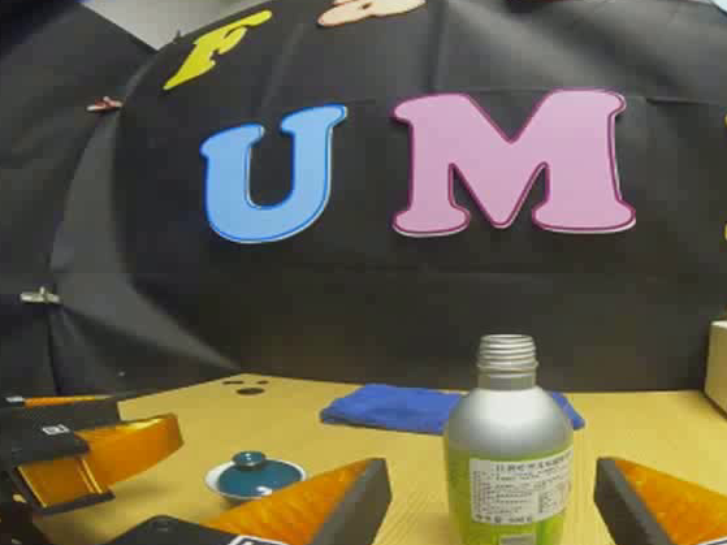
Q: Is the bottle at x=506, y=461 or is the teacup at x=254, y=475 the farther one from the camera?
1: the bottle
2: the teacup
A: 2: the teacup
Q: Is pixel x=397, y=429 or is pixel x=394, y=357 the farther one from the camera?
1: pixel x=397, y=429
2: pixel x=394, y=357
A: 2: pixel x=394, y=357
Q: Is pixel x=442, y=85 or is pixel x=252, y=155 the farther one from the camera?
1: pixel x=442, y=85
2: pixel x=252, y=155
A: 2: pixel x=252, y=155
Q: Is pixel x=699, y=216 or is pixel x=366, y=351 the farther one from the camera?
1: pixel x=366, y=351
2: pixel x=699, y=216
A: 1: pixel x=366, y=351
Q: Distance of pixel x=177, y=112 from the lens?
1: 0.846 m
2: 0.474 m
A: 1: 0.846 m
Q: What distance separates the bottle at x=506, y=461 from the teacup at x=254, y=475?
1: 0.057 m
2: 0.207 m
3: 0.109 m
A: 2: 0.207 m
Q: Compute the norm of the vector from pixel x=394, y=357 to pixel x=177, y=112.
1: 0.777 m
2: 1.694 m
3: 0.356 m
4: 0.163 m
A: 1: 0.777 m
